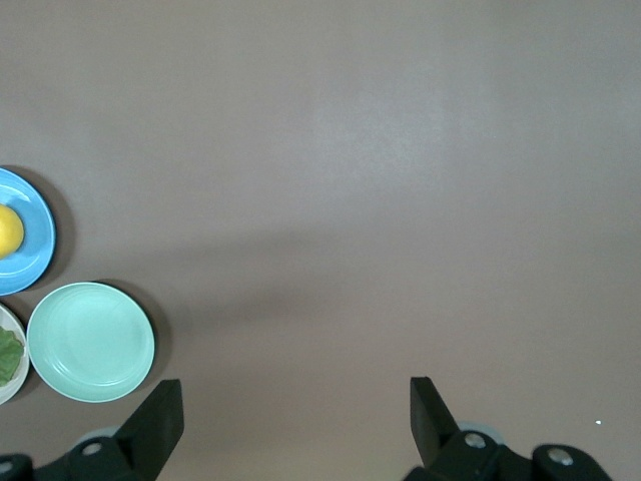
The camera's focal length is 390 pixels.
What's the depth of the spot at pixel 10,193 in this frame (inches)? 22.6 in
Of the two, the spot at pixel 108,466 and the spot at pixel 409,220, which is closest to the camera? The spot at pixel 108,466
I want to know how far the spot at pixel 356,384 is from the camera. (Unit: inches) 24.8 in
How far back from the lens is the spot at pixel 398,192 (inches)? 23.2 in
